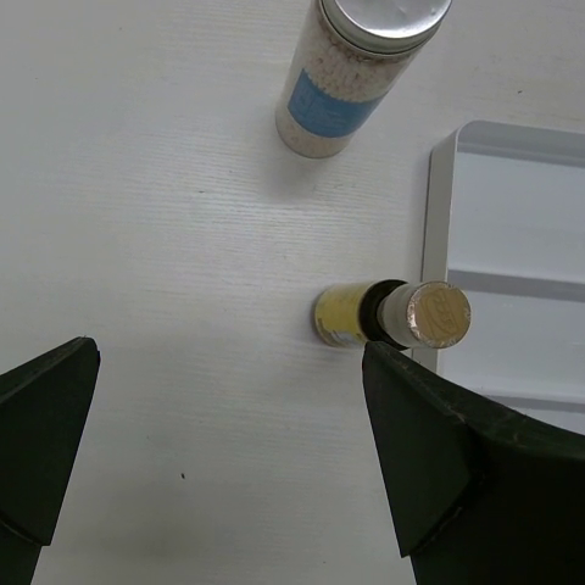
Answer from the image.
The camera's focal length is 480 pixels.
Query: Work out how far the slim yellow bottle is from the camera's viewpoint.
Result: ~192 mm
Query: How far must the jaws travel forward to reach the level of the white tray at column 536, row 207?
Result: ~194 mm
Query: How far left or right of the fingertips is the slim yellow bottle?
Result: right: 70 mm
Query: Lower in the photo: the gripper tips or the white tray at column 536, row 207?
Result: the gripper tips
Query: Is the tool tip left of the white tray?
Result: yes
